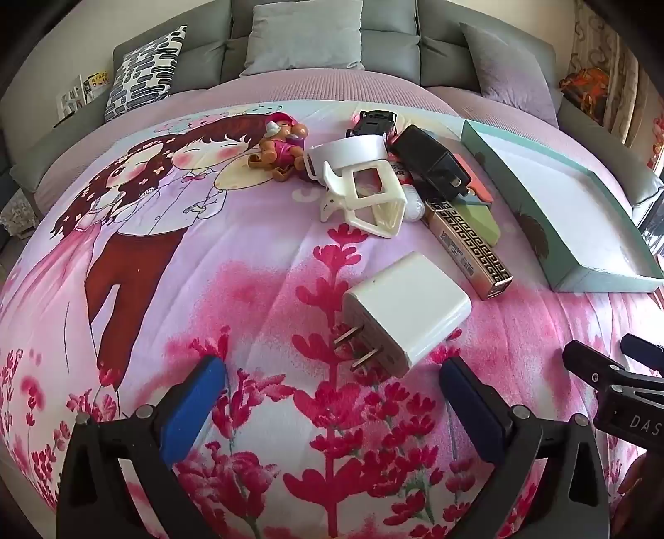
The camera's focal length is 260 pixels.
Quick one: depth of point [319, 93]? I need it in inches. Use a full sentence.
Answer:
Point [319, 93] is at a depth of 15.4 in.
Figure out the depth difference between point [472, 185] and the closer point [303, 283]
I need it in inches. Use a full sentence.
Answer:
The front-to-back separation from point [303, 283] back to point [472, 185] is 1.4 in.
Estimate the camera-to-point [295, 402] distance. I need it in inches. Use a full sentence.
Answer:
In camera coordinates, point [295, 402] has a depth of 3.7 in.
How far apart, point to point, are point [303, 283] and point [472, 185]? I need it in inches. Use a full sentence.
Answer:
The 3D distance between point [303, 283] and point [472, 185] comes to 6.0 in.
